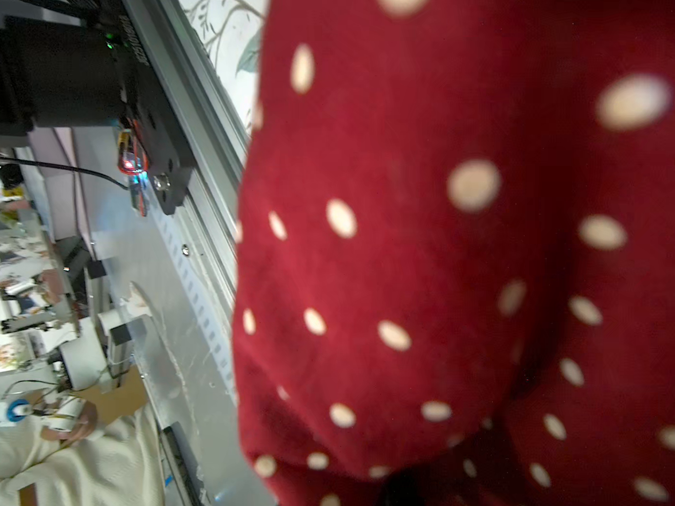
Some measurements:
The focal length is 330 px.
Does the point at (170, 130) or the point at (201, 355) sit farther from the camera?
The point at (201, 355).
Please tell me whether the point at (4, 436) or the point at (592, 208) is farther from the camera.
The point at (4, 436).
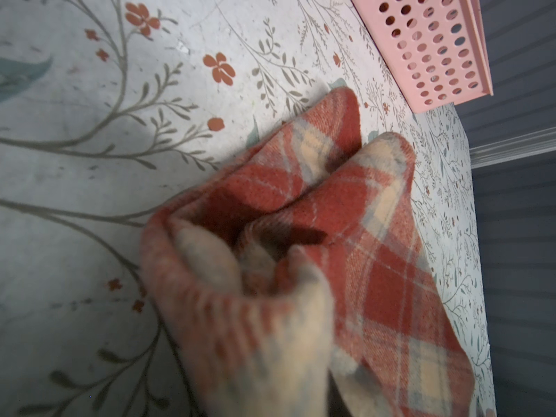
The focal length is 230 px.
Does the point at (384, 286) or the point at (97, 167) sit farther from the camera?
The point at (384, 286).
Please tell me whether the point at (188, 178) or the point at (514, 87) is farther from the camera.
The point at (514, 87).
